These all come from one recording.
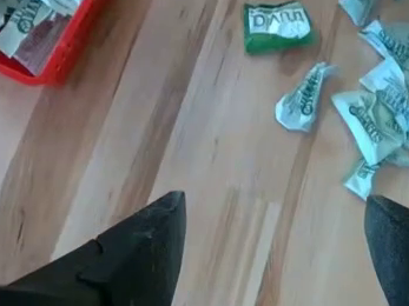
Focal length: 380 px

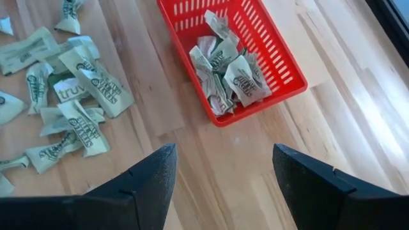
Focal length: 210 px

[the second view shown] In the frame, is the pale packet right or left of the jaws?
Left.
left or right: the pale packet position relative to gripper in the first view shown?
Left.
